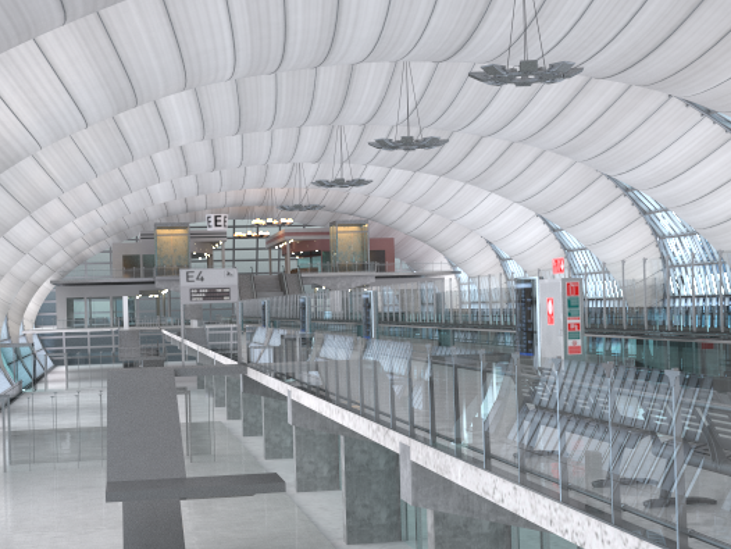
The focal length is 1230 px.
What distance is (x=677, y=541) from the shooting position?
7056mm

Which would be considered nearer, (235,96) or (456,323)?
(456,323)

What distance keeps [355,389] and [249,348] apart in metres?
14.4

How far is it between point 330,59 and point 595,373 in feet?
143

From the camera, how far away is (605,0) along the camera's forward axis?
47.3m

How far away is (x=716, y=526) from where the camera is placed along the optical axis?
658 cm

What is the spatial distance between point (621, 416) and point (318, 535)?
27.8 meters

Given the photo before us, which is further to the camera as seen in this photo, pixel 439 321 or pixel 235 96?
pixel 235 96

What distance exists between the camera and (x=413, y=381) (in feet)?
44.2

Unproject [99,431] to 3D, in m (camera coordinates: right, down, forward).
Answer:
(-11.15, 6.59, 51.59)

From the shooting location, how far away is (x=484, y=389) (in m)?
10.8

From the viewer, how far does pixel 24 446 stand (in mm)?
50975

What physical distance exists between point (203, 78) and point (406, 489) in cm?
3751

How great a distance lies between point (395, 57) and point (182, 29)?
11.0m

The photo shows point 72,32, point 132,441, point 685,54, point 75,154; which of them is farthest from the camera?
point 75,154

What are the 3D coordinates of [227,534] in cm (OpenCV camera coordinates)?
(-397, 747, 3531)

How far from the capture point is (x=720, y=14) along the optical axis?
48014 mm

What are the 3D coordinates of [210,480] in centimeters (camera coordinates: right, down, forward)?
(-324, 431, 2575)

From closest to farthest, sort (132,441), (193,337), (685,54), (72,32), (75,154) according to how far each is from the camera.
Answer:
(132,441) < (72,32) < (685,54) < (193,337) < (75,154)

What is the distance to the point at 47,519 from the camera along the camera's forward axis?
38.9 m

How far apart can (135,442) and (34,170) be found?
124ft

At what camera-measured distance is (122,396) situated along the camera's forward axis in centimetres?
2991

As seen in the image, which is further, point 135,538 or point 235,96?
point 235,96
